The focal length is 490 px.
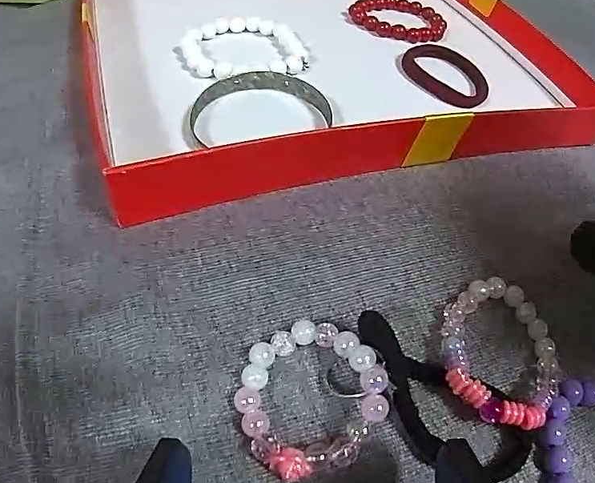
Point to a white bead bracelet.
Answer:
(243, 42)

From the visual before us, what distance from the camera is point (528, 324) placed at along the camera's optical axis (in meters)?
0.166

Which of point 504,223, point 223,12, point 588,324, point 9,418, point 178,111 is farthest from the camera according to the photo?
point 223,12

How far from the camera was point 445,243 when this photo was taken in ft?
0.607

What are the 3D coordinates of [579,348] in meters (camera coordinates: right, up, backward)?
(0.108, -0.037, -0.162)

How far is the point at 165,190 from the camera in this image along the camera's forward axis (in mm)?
172

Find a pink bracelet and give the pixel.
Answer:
[502,361]

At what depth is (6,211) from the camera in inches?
6.98

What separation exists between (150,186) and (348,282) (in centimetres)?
7.7

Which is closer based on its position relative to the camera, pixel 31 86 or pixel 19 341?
pixel 19 341

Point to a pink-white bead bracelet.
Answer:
[310,398]

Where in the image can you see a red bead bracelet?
(396, 18)

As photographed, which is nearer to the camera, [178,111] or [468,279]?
[468,279]

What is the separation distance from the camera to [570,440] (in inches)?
5.46

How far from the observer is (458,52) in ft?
0.933

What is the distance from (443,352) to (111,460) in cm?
11.0

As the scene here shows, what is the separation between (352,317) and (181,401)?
62 mm

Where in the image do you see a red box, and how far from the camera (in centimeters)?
(511,135), 21.9 centimeters

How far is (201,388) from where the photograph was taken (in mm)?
139

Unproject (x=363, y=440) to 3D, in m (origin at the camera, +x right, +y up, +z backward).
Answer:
(0.020, -0.058, -0.135)

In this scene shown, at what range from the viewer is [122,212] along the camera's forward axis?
0.562 ft

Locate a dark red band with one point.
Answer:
(444, 74)

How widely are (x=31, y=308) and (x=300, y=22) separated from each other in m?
0.224
